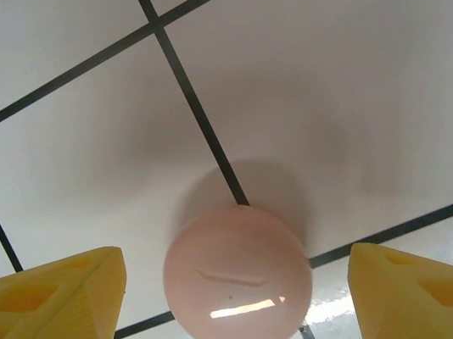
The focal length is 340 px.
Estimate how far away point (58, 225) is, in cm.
13.4
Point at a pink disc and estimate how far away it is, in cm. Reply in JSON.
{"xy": [237, 275], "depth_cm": 10.2}
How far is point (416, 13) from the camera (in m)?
0.104
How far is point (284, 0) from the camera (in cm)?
11.0
